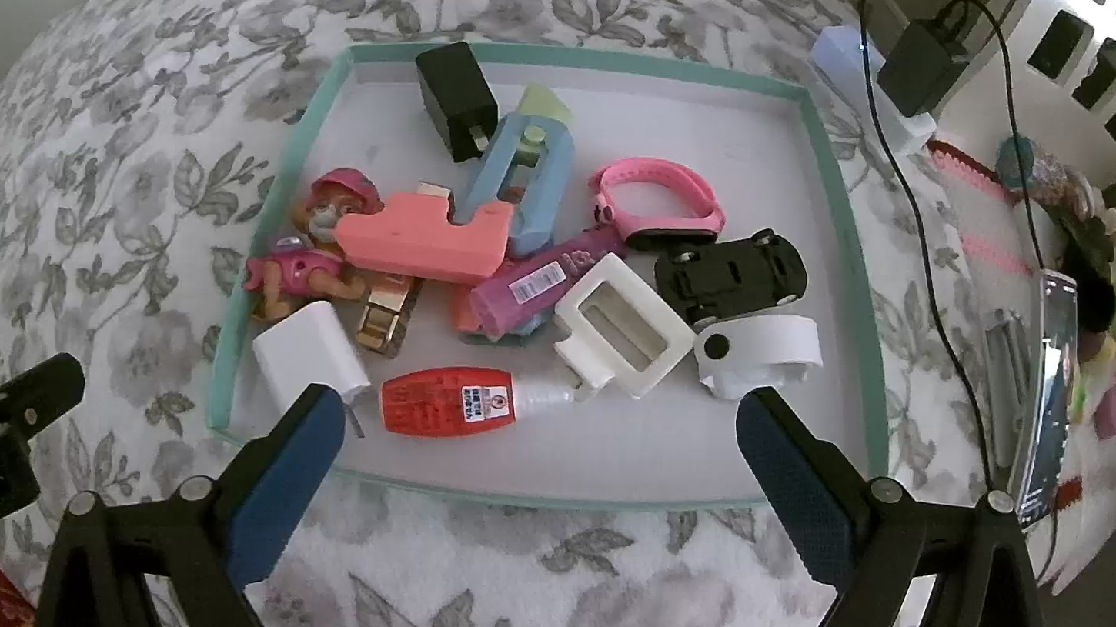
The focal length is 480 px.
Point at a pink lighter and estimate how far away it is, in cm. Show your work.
Pixel: (517, 292)
Edge pixels: (534, 254), (560, 298)
Size in pixels = √((560 - 534)² + (298 - 254)²) = 51 px
Real size ≈ 2.0 cm
Distance from the camera = focal length · real size / size in pixels = 480 · 2.0 / 51 = 18.8 cm
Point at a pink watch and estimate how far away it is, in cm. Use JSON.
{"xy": [641, 233], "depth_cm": 20.9}
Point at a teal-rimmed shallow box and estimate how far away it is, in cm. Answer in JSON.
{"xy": [752, 132], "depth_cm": 26.3}
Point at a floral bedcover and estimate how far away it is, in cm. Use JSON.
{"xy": [209, 91], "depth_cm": 28.7}
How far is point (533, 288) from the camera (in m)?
0.179
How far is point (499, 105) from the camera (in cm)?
26.6
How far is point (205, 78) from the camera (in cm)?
29.5
